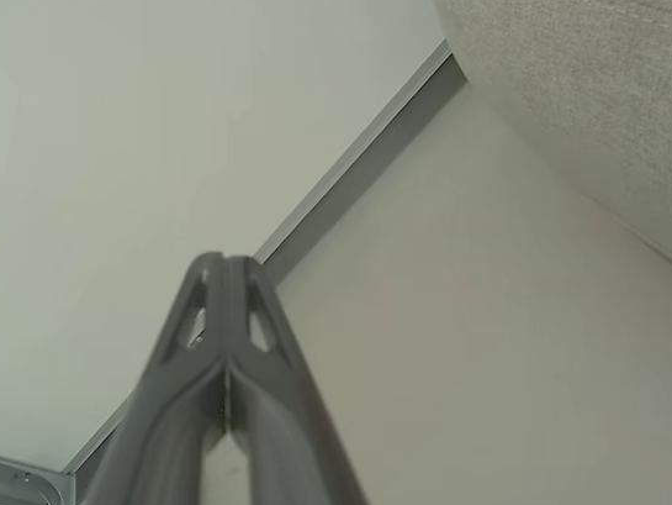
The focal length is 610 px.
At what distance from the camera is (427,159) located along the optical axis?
77.2 centimetres

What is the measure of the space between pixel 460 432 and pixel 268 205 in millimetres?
335

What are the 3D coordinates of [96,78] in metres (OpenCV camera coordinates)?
(-0.243, -0.179, 0.583)

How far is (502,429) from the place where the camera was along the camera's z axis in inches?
22.44

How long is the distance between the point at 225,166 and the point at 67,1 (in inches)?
9.90

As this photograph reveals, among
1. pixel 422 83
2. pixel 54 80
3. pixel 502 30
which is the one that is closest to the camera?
pixel 502 30

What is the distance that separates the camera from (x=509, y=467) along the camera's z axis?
1.812 ft

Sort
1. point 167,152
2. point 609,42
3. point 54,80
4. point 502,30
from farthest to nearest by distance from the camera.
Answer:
point 167,152 > point 54,80 > point 502,30 > point 609,42

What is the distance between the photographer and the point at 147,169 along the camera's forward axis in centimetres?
66.5

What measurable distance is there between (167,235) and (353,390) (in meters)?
0.283

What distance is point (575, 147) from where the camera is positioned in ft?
1.100

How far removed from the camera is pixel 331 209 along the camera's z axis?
0.858 meters

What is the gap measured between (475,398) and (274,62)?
390 mm

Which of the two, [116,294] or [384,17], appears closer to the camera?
[384,17]

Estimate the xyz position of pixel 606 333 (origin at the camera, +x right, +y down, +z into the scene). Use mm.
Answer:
(214, 65, 547)

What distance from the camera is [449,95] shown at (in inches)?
31.21

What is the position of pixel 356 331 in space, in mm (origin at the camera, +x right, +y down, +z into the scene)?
(22, 91, 729)

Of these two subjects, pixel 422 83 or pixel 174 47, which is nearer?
pixel 174 47

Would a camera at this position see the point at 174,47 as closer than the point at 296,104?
Yes

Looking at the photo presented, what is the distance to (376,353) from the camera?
0.696m

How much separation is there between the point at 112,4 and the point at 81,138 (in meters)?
0.148

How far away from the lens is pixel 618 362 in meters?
0.532

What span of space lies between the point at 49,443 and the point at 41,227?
15.25 inches
